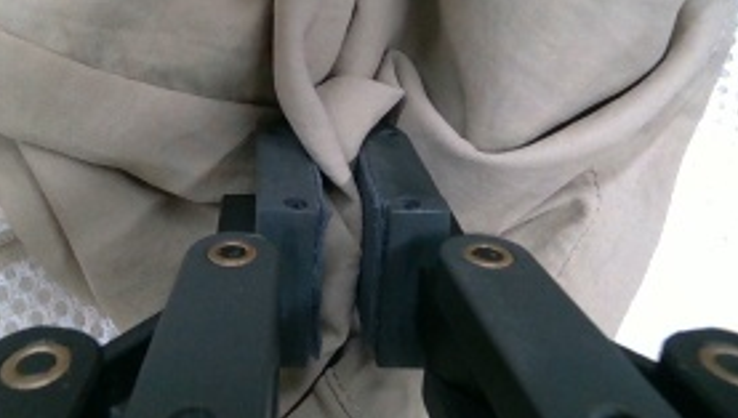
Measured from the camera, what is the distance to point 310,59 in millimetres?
86

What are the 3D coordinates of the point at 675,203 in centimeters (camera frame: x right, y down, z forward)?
(7.8, -0.2, 16.1)

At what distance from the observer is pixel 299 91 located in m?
0.082

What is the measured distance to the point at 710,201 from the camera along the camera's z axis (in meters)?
0.163

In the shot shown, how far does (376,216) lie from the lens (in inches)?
2.91

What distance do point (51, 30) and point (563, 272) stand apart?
93mm

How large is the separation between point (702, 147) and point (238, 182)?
12.9cm

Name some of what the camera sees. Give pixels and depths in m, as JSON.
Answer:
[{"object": "beige garment", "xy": [99, 9], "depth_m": 0.073}]

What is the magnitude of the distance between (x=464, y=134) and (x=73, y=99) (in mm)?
60

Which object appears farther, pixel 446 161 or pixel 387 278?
pixel 446 161

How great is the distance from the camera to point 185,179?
86 mm

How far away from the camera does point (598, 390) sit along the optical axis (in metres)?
0.050

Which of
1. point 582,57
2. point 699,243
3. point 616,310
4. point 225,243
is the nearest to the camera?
point 225,243

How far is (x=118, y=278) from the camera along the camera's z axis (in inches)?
3.40

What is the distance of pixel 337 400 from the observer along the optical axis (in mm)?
89

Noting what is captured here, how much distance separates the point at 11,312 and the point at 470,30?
0.093 meters

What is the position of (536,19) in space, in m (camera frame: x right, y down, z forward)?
(0.024, -0.028, 0.086)

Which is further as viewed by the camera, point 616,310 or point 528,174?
point 616,310
